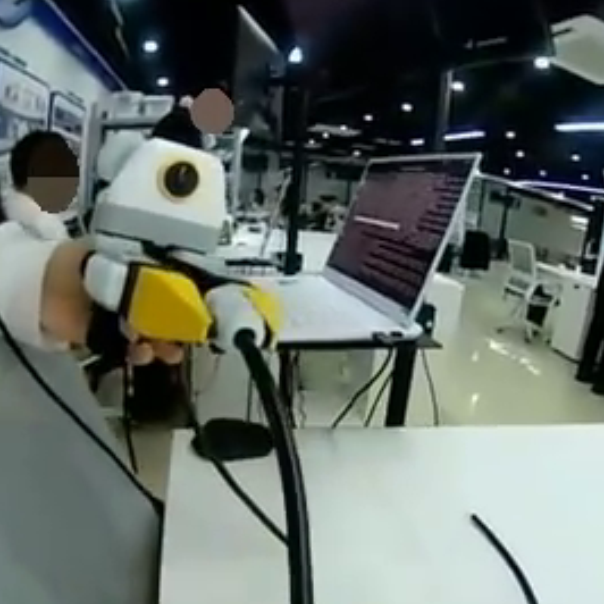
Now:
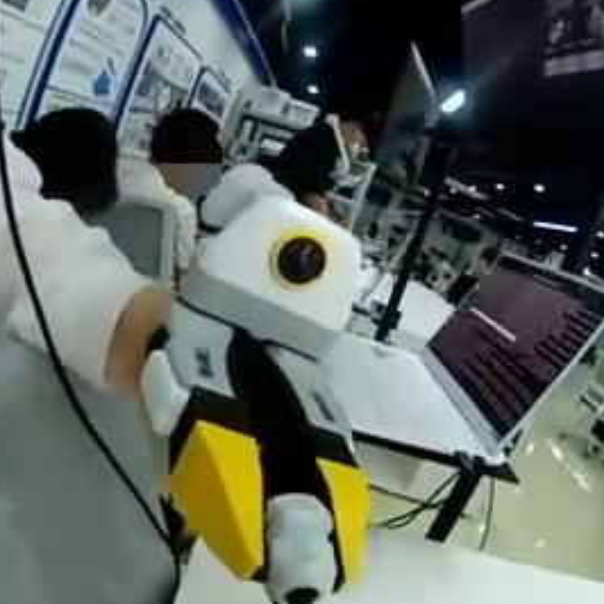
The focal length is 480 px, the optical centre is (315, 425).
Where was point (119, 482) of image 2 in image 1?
[81, 433]
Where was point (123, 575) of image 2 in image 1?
[108, 519]
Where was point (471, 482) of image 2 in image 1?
[406, 367]
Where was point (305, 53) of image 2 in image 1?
[145, 49]
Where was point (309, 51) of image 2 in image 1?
[149, 45]
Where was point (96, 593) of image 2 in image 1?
[88, 536]
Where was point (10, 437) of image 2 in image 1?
out of view
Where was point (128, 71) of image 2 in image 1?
out of view
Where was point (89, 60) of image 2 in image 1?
out of view
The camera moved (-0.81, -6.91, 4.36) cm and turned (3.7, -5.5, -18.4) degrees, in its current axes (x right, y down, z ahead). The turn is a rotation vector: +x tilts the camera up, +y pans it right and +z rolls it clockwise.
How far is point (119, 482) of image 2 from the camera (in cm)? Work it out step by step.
In image 1: (81, 433)
Lens distortion: too large to triangulate
Depth ≈ 34.6 cm
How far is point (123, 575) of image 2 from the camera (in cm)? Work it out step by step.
In image 1: (108, 519)
Lens distortion: too large to triangulate
Depth ≈ 34.6 cm
